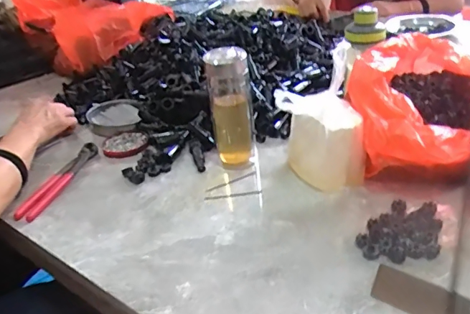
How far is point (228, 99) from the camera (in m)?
0.68
